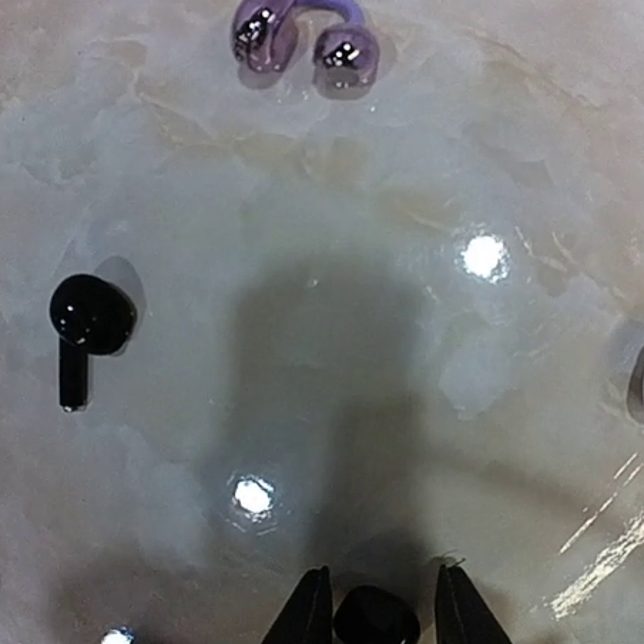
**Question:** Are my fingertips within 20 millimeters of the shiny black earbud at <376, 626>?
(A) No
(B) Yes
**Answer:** B

